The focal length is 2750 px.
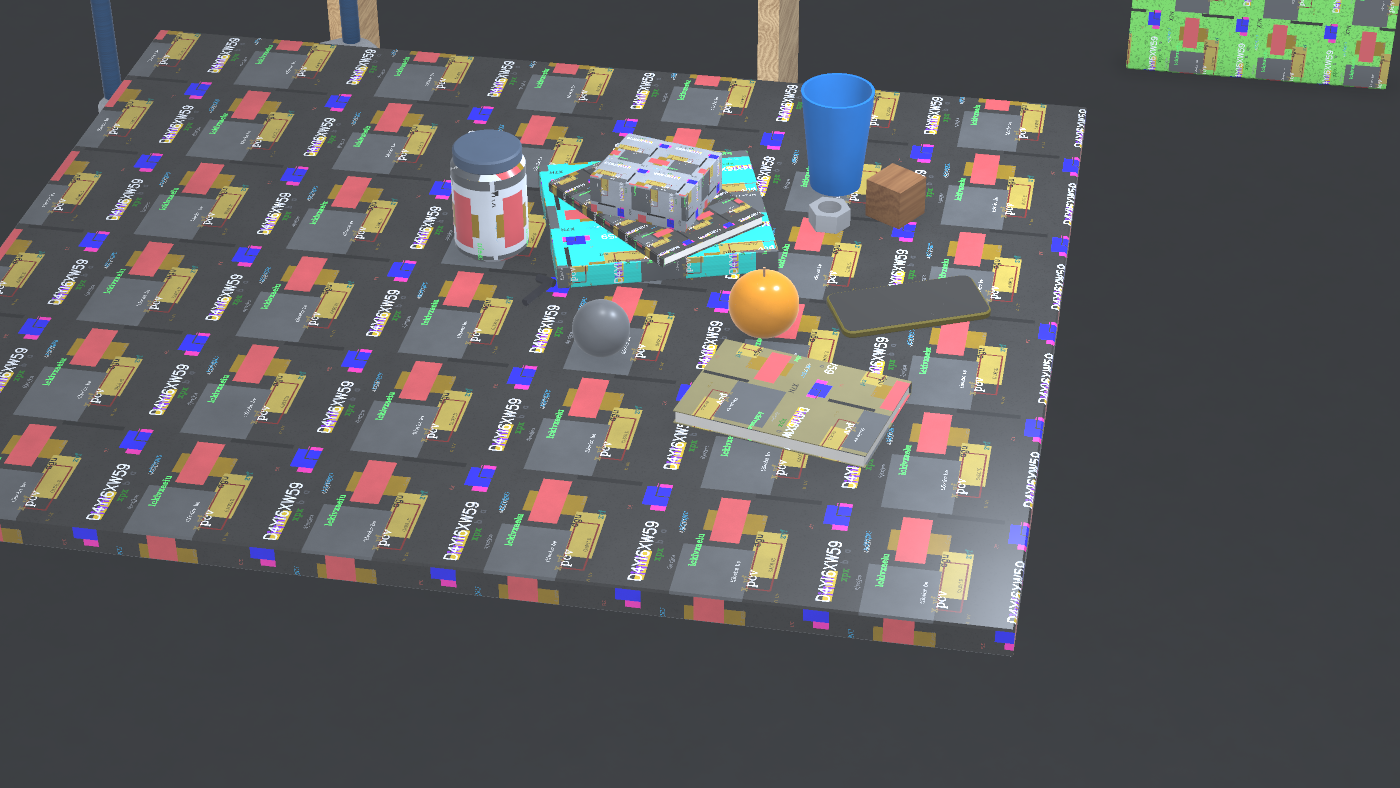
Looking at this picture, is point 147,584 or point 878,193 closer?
point 878,193

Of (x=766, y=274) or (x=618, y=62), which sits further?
(x=618, y=62)

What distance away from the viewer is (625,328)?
2666 mm

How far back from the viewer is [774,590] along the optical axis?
2392 millimetres

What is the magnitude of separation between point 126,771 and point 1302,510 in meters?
1.714

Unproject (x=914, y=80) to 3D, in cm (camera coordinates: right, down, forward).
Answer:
(39.7, -58.1, 509.6)

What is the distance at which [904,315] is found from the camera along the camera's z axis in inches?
107.63

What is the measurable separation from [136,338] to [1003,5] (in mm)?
2948

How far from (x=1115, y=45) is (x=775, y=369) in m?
2.734

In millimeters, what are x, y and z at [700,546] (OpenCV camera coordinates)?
(0, 135, 2443)

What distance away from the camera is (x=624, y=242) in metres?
2.816

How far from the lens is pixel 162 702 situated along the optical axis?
3.678 m

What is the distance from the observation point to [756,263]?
2.808 meters

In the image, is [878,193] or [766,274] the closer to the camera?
[766,274]

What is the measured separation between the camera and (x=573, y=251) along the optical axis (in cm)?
280.2

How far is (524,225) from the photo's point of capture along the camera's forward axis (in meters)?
2.829

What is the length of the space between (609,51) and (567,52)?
7.9cm
